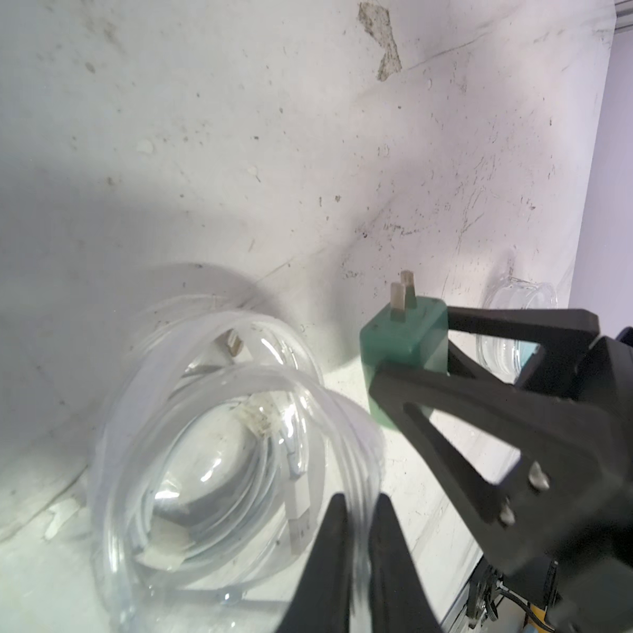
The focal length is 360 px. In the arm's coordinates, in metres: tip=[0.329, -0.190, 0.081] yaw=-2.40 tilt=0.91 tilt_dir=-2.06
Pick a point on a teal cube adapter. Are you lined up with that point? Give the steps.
Teal cube adapter: at (403, 335)
Going straight down, the gripper lands at: (246, 438)
Gap right in the picture ≈ 0.050 m
Gap up in the picture ≈ 0.033 m
Picture right, in the arm's axes = (cos(yaw), sin(yaw)) = (cos(-2.40), sin(-2.40)) = (-0.737, -0.675)
Picture up, in the arm's axes = (-sin(yaw), cos(yaw)) = (0.675, -0.737)
Move = gap right · picture right + gap up · picture up = 0.050 · (-0.737, -0.675) + 0.033 · (0.675, -0.737) = (-0.015, -0.058) m
New position = tip + move = (0.329, -0.190) + (-0.015, -0.058) = (0.314, -0.248) m
Distance to move = √((-0.015)² + (-0.058)²) = 0.060 m
Lined up (within 0.02 m)? 0.060 ≥ 0.02, so no
